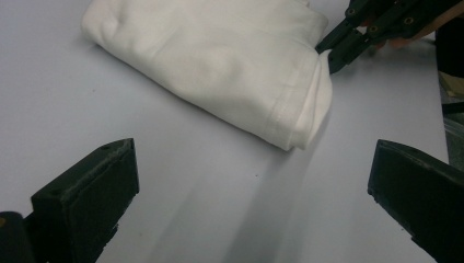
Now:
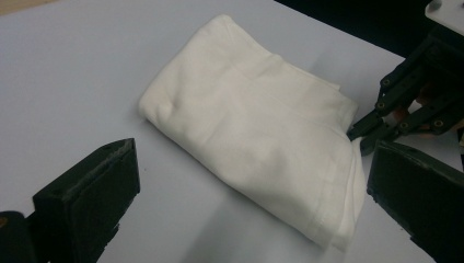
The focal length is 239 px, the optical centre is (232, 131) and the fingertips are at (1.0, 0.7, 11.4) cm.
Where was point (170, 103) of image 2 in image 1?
[115, 19]
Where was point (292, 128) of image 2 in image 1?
[252, 40]
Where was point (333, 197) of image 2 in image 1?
[292, 97]
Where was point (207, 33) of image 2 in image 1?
out of view
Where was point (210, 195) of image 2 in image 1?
[165, 111]
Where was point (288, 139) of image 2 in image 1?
[246, 49]
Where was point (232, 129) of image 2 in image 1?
[184, 41]
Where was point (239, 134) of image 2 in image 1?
[192, 45]
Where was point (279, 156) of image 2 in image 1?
[236, 63]
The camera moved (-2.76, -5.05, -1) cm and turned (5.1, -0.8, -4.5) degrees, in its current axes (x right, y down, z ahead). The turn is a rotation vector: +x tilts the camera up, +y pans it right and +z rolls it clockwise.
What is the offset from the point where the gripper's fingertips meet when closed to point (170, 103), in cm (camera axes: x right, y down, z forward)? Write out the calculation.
In image 1: (115, 19)
Lens distortion: small
Without the rotation = (115, 19) rotated by (-5.1, 0.8, 4.5) degrees = (131, 36)
Shift in y = 36 - 103 = -67 px
Pixels from centre = 36 - 131 = -95 px
Depth = (focal length * move down - pixels from centre * move ahead) / shift = (239 * (-5.05) - (-95) * (-1)) / (-67) = (-1206.95 - 95) / (-67) = -1301.95 / (-67) = 19.4 cm
Right of the camera = (x - centre x) * depth / focal length = (170 - 232) * 19.4 / 239 = -5.0 cm
Down from the camera = (y - centre y) * depth / focal length = (103 - 131) * 19.4 / 239 = -2.3 cm
From the fingertips = (right, down, depth) - fingertips = (-5.0, -2.3, 19.4) - (1.0, 0.7, 11.4) = (-6.0, -3.0, 8.0) cm
Would the fingertips close on that exact spot? no
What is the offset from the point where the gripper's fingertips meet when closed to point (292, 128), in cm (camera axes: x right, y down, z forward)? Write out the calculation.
In image 1: (252, 40)
Lens distortion: small
Without the rotation = (252, 40) rotated by (-5.1, 0.8, 4.5) degrees = (261, 65)
Shift in y = 65 - 128 = -63 px
Pixels from centre = 65 - 131 = -66 px
Depth = (focal length * move down - pixels from centre * move ahead) / shift = (239 * (-5.05) - (-66) * (-1)) / (-63) = (-1206.95 - 66) / (-63) = -1272.95 / (-63) = 20.2 cm
Right of the camera = (x - centre x) * depth / focal length = (292 - 232) * 20.2 / 239 = 5.1 cm
Down from the camera = (y - centre y) * depth / focal length = (128 - 131) * 20.2 / 239 = -0.3 cm
From the fingertips = (right, down, depth) - fingertips = (5.1, -0.3, 20.2) - (1.0, 0.7, 11.4) = (4.1, -1.0, 8.8) cm
Would the fingertips close on that exact spot? no
